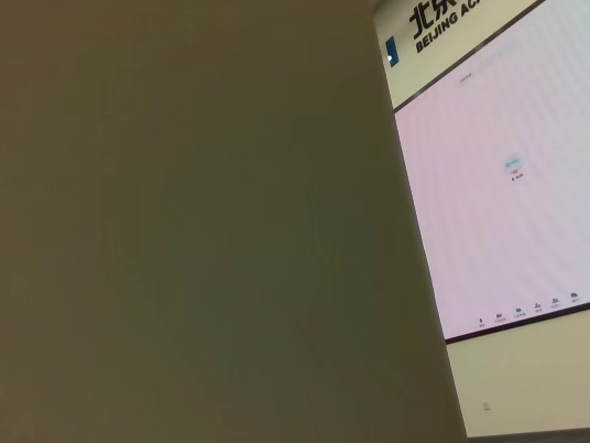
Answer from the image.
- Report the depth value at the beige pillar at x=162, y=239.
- 48.5 centimeters
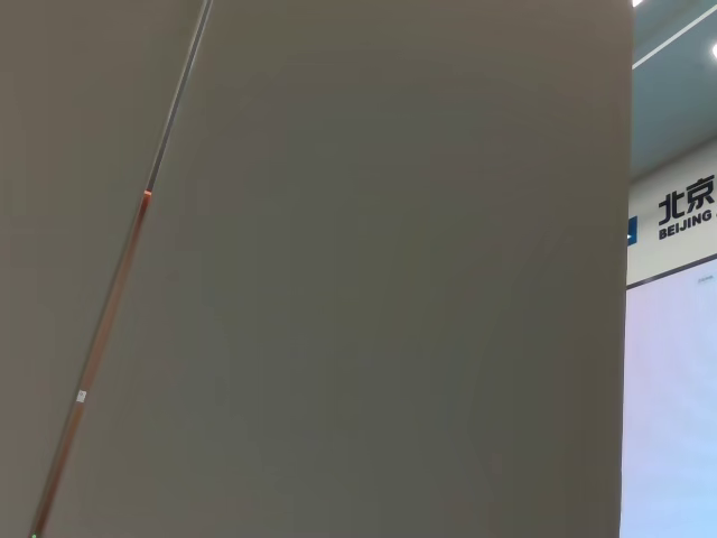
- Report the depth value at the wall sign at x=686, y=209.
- 592.7 centimeters
